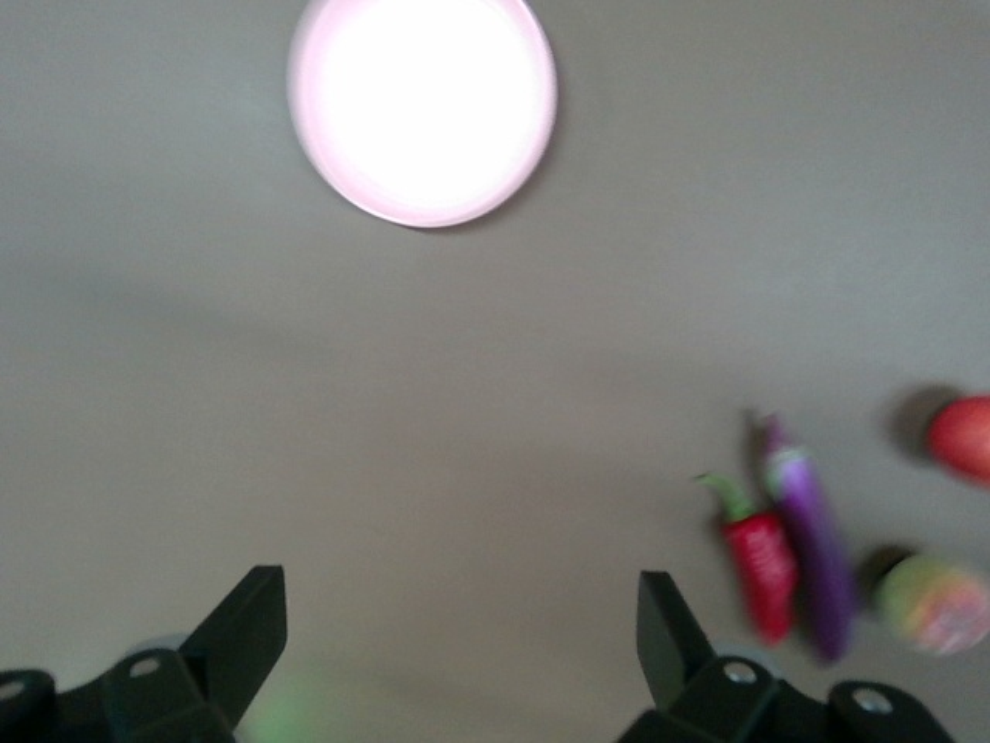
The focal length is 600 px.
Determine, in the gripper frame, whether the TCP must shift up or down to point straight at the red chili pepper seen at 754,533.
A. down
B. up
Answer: A
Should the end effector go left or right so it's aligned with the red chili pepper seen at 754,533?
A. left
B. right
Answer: B
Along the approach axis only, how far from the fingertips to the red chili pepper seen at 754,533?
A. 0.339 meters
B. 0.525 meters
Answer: A
